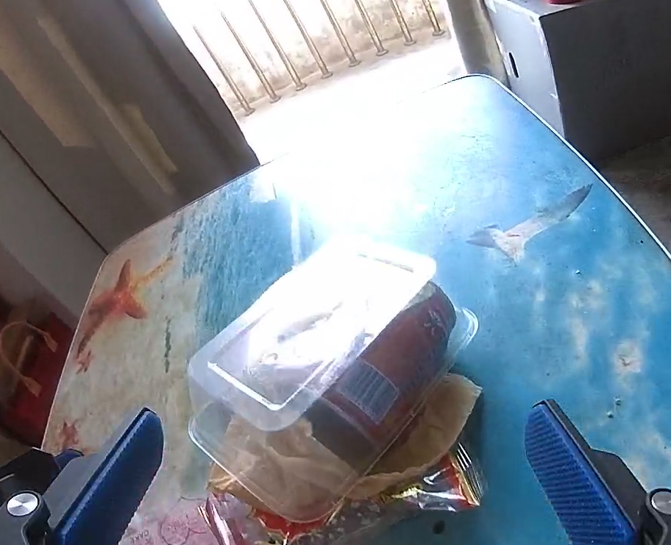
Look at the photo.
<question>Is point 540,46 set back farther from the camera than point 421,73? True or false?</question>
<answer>False.</answer>
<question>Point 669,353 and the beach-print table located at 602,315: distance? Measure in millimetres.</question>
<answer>50 millimeters.</answer>
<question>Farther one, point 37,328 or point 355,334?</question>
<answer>Point 37,328.</answer>
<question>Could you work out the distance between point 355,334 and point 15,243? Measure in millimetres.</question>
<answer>1211 millimeters.</answer>
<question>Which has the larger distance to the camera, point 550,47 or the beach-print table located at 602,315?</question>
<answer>Point 550,47.</answer>
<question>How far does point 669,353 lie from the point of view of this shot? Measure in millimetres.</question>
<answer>203 millimeters.</answer>
